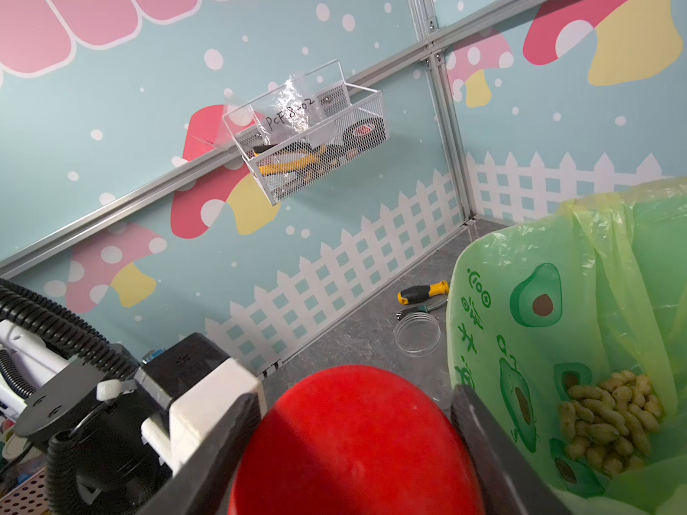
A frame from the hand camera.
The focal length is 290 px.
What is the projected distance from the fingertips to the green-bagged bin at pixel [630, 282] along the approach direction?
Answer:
149 millimetres.
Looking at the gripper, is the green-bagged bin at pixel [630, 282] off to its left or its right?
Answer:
Right.
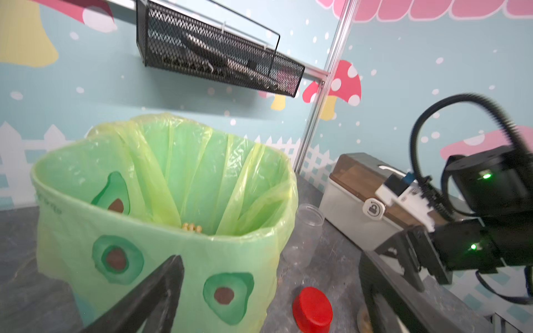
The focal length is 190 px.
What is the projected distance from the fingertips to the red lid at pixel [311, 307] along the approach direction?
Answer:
127 millimetres.
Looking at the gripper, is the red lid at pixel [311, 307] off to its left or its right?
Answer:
Right.
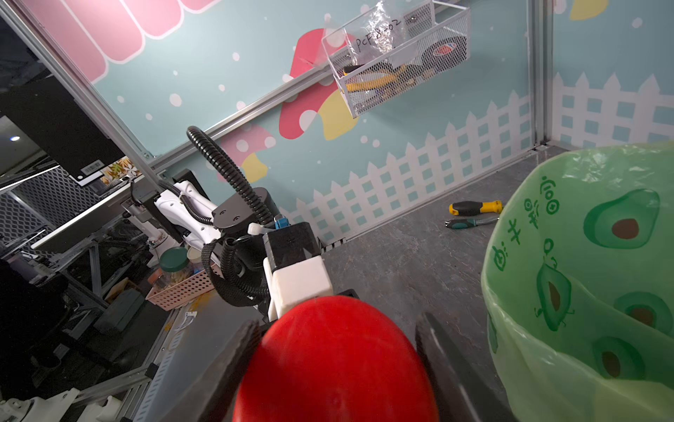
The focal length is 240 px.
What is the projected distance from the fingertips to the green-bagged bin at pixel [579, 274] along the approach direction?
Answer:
129 millimetres.
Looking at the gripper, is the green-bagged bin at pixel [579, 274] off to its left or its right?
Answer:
Right.
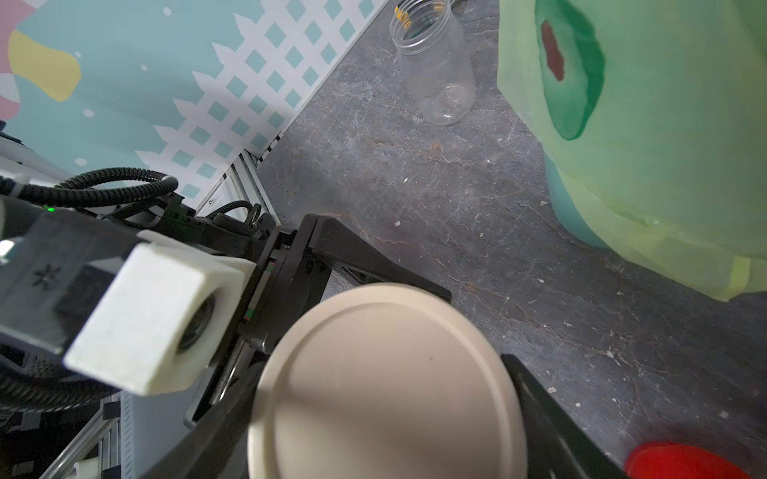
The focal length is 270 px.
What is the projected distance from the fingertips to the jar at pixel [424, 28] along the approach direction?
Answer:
280 millimetres.
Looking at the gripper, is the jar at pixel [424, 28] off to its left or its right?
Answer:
Right.
